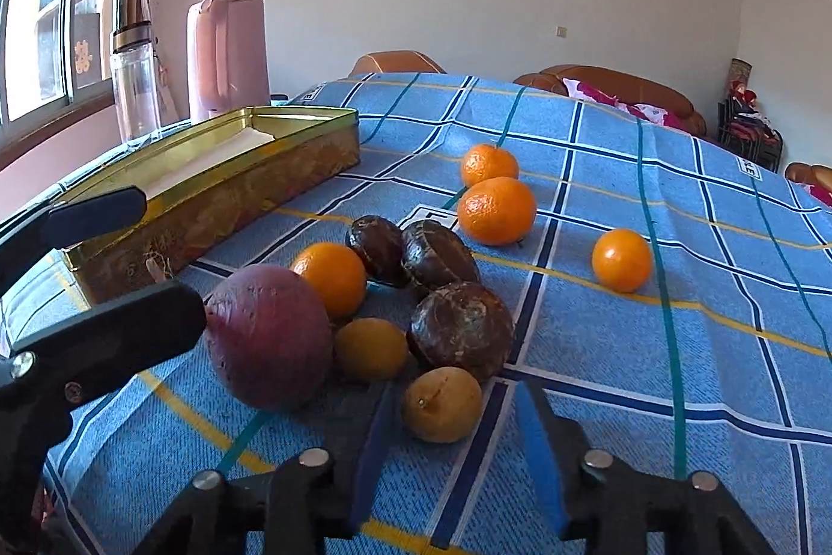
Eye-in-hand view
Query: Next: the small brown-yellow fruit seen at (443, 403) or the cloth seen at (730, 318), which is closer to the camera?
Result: I'd say the small brown-yellow fruit.
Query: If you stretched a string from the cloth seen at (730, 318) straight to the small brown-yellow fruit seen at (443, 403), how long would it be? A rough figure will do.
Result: Looks like 19 centimetres.
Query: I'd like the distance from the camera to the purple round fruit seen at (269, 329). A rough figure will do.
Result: 10 centimetres from the camera.
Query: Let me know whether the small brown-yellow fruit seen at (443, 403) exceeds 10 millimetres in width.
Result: Yes
